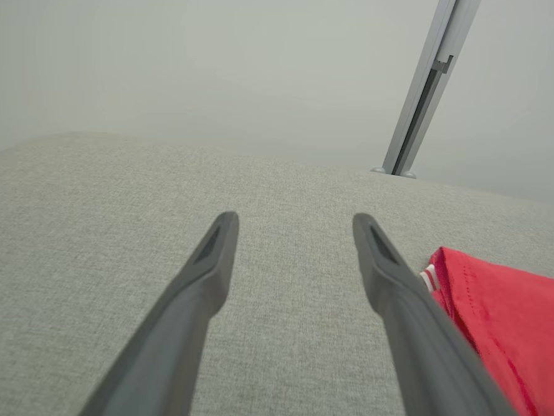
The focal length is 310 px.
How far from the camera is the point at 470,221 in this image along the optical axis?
0.31 m

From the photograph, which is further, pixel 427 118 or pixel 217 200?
pixel 427 118

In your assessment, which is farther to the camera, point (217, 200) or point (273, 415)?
point (217, 200)

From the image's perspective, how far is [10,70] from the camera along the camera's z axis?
2.216 ft

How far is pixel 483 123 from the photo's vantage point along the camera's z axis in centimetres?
62.4

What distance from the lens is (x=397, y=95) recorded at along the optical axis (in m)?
0.61

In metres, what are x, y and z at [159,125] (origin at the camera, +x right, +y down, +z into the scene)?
(-0.263, -0.189, 0.710)

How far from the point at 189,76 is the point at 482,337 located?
2.161ft

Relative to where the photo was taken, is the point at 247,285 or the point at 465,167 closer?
the point at 247,285

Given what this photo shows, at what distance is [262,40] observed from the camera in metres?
0.58

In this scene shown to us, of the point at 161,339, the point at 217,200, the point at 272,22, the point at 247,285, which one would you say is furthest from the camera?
the point at 272,22

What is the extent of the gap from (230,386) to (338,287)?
9.7 cm

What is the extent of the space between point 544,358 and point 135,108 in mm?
772

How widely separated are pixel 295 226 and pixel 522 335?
178 millimetres

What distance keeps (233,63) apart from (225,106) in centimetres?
9.1

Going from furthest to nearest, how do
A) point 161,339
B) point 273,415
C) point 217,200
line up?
point 217,200 > point 273,415 > point 161,339

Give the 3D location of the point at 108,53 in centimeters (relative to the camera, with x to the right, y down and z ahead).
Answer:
(-34.0, -31.3, 63.2)

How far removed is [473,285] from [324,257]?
0.349 feet

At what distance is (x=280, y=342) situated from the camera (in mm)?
184

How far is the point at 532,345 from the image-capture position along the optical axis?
15.8cm

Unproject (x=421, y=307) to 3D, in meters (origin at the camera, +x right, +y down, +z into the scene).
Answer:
(0.033, 0.023, 0.067)

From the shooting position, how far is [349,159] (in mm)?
699

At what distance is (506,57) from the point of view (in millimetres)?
545
